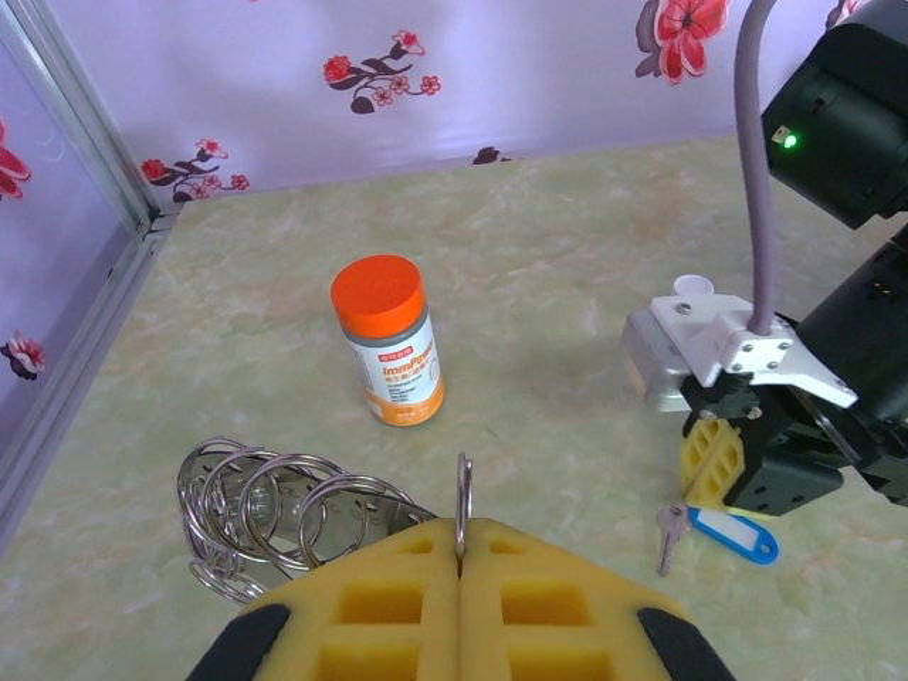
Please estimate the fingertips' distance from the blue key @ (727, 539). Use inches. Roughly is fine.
The blue key @ (727, 539) is 10 inches away.
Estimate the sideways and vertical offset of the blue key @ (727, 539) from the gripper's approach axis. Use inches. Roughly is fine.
It's 6 inches to the right and 6 inches down in the gripper's frame.
